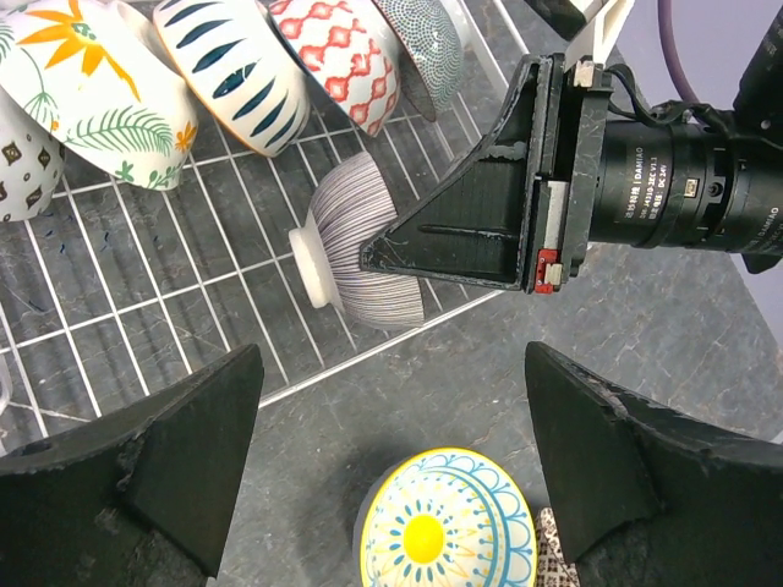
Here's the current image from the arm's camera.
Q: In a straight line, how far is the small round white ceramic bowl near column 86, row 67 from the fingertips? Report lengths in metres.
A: Approx. 0.217 m
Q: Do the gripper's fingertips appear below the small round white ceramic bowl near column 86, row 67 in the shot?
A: Yes
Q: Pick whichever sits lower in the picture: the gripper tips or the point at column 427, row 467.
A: The point at column 427, row 467
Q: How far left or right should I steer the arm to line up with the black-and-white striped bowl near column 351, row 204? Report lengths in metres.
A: Left: 0.021 m
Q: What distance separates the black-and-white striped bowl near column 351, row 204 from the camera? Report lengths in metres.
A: Approx. 0.245 m
